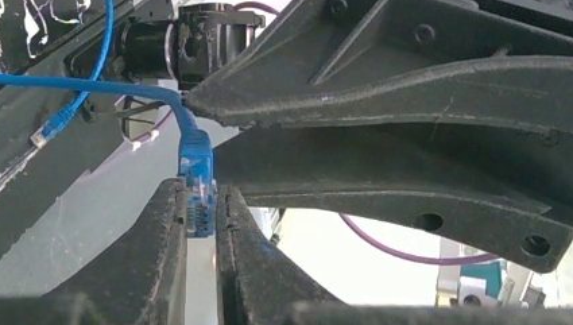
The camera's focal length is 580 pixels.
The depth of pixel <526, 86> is 16.7 centimetres.
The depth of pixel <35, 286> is 49.4 centimetres.
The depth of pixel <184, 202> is 12.6 centimetres.
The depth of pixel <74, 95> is 52.2 centimetres.
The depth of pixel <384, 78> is 17.5 centimetres.
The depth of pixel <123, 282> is 8.2 centimetres.
